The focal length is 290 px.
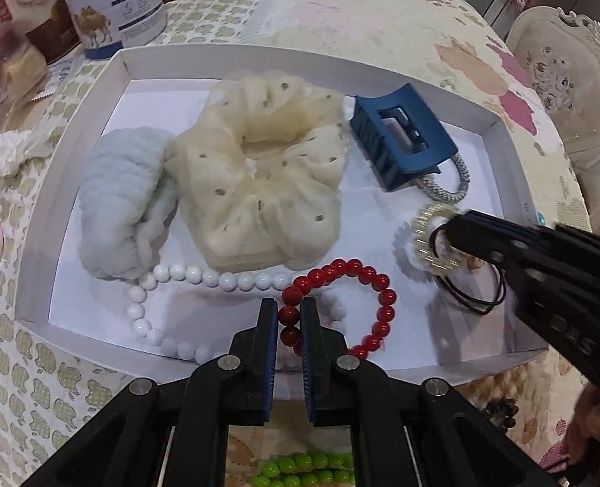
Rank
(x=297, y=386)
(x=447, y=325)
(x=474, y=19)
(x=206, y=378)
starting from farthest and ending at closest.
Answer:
(x=474, y=19)
(x=447, y=325)
(x=297, y=386)
(x=206, y=378)

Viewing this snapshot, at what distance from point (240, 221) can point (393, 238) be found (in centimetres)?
9.6

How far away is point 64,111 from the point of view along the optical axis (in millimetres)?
165

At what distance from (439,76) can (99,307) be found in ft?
1.20

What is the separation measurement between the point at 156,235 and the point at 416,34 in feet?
1.22

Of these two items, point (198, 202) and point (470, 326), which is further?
point (470, 326)

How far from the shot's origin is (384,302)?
0.499 ft

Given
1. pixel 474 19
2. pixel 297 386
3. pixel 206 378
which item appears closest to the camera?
pixel 206 378

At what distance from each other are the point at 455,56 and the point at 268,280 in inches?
14.46

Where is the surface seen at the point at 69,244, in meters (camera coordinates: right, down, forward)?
(-0.144, 0.002, 0.137)

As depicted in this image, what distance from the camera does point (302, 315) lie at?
11.0 centimetres

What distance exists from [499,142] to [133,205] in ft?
0.93

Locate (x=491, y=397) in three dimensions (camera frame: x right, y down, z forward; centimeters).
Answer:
(14.2, 11.4, 15.3)

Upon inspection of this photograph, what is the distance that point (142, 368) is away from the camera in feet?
0.35

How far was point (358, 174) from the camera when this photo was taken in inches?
7.15

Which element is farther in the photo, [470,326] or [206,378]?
[470,326]

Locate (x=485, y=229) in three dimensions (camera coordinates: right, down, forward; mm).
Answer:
(94, -6, 123)

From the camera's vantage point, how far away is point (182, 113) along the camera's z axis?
6.96 inches

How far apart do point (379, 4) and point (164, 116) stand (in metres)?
0.34

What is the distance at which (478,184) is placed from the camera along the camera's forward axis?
203mm

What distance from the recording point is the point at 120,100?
173 millimetres

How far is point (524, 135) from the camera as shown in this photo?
0.25 m

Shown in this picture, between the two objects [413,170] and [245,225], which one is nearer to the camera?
[245,225]
